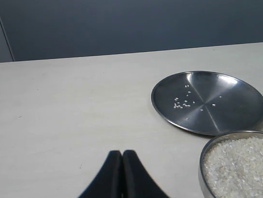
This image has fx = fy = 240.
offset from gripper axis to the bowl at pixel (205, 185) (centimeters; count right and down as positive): (+8.4, +8.6)
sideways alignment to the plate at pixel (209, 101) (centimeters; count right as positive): +17.1
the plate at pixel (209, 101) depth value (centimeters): 45.6
